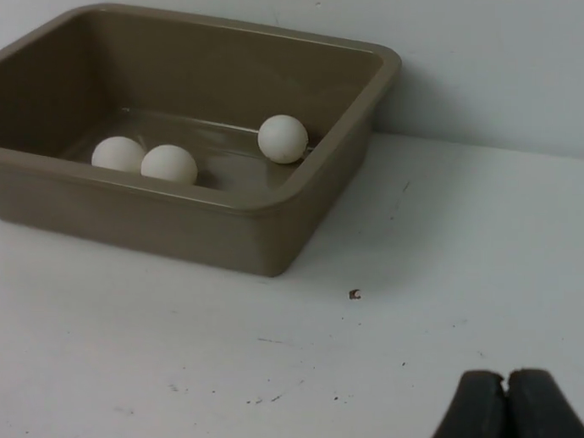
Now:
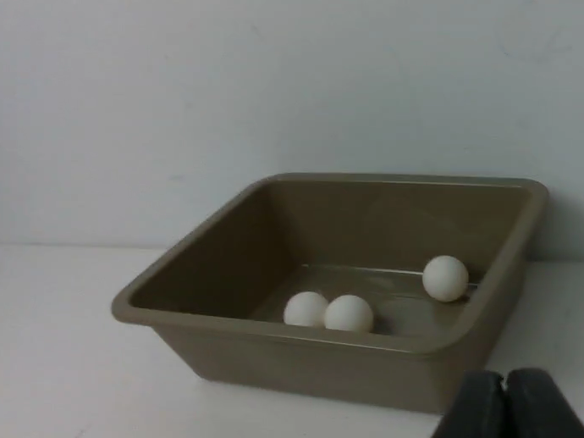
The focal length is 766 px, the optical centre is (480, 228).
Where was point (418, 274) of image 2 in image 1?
[253, 131]
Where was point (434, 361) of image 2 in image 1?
[259, 220]
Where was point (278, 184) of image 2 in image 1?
[100, 14]
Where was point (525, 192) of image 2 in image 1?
[376, 59]
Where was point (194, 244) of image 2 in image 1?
out of view
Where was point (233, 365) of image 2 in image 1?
[32, 206]
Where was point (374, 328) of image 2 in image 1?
[197, 181]
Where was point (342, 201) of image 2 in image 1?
[173, 42]
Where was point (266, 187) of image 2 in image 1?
[85, 16]
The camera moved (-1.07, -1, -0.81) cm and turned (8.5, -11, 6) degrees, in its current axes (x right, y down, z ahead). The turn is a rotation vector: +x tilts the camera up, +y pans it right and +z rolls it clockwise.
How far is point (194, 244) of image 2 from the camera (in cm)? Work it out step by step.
In image 1: out of view, so can't triangulate
Estimated depth ≈ 66.3 cm
